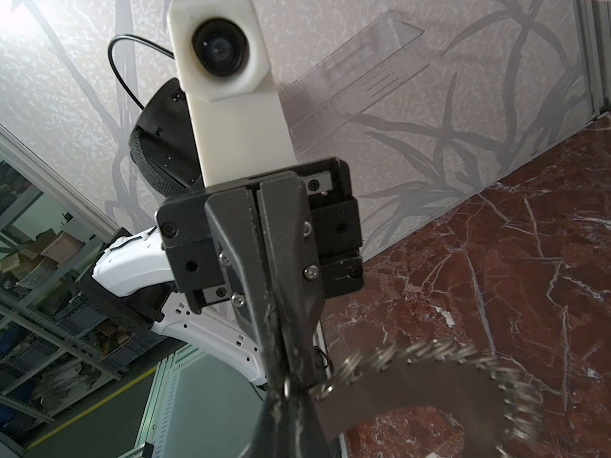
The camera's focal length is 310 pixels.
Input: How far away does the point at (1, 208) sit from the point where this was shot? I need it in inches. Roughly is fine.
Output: 73 in
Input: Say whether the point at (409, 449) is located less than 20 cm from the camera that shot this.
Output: no
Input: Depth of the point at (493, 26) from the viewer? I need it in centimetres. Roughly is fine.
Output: 60 cm
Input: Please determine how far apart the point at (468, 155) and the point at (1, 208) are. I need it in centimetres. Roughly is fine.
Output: 256 cm
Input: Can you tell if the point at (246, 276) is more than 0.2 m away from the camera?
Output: no
